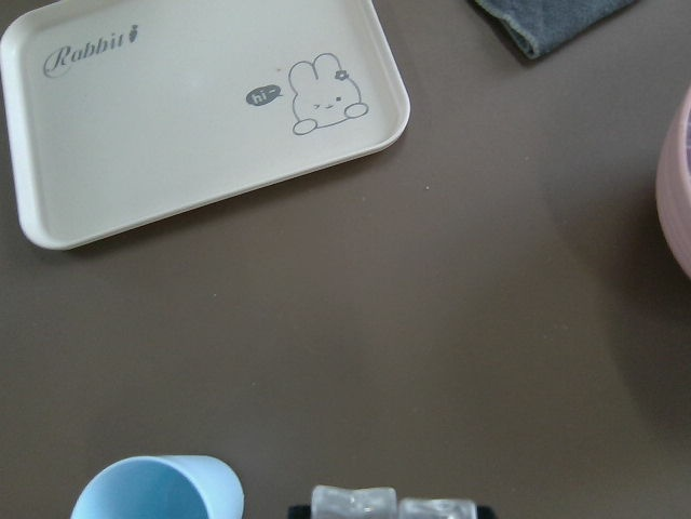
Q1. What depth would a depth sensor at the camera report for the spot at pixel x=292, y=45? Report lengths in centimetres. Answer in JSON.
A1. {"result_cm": 40.2}

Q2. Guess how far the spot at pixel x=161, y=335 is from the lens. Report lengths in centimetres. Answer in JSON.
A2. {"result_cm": 35.5}

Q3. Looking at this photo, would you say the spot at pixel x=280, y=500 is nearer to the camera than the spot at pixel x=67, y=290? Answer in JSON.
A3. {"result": true}

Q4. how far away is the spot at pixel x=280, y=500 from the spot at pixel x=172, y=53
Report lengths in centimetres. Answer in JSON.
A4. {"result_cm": 35.1}

